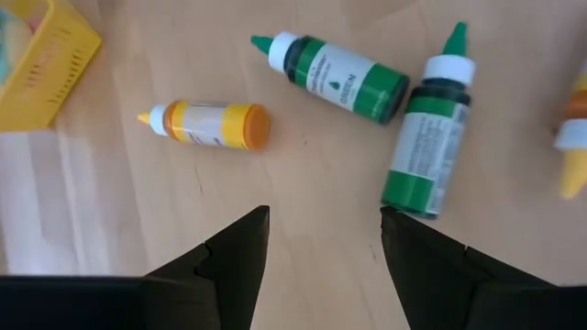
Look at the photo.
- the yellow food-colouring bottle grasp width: 0.03 m
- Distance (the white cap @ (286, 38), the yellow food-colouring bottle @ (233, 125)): 0.07 m
